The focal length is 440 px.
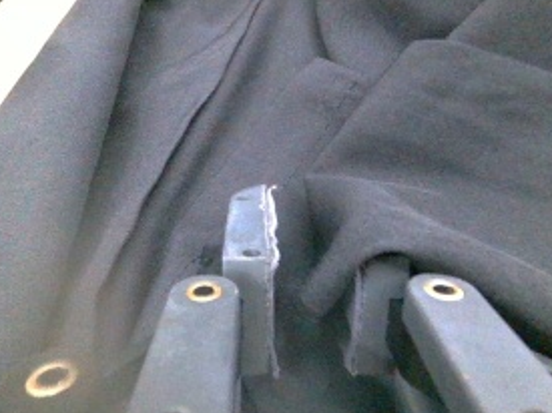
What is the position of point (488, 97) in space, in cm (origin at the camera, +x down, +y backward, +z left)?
(-3.6, -14.5, -7.0)

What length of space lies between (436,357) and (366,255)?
1.10 inches

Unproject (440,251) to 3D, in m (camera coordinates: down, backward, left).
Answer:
(0.009, -0.091, -0.034)

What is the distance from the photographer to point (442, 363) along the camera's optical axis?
0.07m

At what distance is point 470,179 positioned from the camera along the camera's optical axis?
0.14m

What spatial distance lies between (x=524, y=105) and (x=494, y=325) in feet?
0.32

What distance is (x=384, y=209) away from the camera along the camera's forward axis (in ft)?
0.33

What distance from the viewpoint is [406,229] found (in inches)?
3.67

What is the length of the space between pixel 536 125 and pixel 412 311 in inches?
3.79

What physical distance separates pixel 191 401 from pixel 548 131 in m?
0.14

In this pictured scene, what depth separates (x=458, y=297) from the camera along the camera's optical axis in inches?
3.09

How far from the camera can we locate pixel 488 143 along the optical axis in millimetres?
141

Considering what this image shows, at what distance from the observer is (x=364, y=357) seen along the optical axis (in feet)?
0.30

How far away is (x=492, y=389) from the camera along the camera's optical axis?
0.06 meters

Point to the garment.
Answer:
[454,137]
